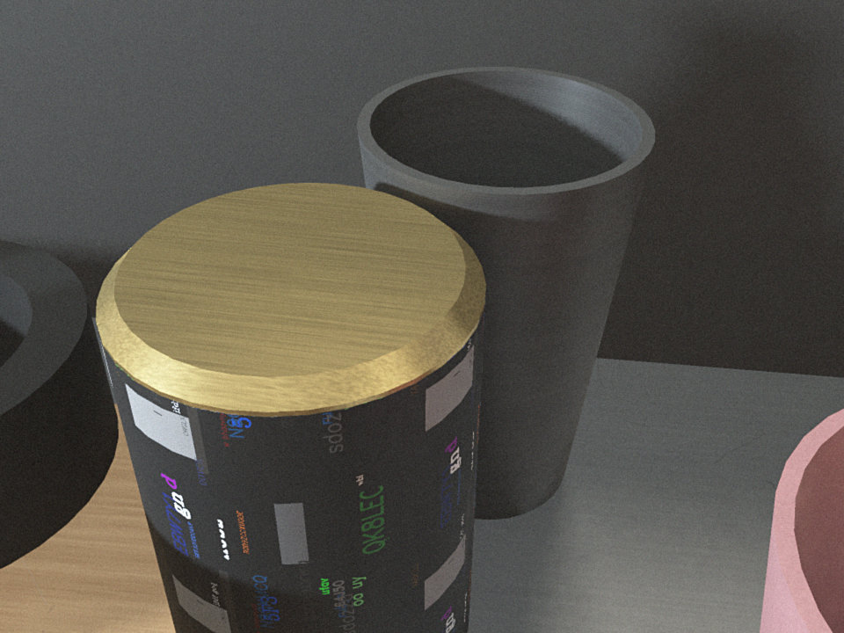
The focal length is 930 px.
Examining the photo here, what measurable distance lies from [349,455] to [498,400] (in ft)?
0.275

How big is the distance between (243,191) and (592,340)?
0.314 feet

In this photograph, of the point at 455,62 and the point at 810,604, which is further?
the point at 455,62

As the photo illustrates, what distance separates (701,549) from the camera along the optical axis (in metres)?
0.262

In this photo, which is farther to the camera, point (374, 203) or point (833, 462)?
point (374, 203)

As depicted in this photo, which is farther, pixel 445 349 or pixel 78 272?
pixel 78 272

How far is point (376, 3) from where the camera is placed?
51.7cm

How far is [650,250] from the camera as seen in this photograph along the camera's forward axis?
588mm

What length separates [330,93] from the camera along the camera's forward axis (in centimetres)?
55.3

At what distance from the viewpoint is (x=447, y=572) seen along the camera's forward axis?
19.9 centimetres

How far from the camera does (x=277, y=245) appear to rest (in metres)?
0.183

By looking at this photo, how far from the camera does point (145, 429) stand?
0.541ft

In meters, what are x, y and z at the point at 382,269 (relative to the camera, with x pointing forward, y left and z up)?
(0.177, 0.007, 0.009)

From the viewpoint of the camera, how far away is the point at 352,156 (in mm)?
576

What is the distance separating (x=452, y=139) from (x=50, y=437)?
13.6cm

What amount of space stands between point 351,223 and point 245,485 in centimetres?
5.9

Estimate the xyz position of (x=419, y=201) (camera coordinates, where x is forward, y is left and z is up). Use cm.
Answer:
(20.4, 0.0, 2.5)
